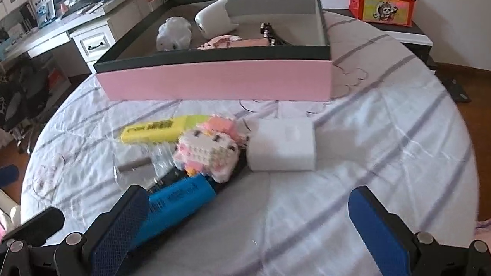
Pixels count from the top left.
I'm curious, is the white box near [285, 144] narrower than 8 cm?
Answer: Yes.
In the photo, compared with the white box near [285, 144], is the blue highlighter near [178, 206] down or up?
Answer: down
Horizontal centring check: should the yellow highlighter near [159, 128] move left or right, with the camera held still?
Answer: right
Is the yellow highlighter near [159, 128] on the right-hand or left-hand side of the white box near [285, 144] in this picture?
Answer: left
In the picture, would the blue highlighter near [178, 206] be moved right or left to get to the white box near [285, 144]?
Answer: right
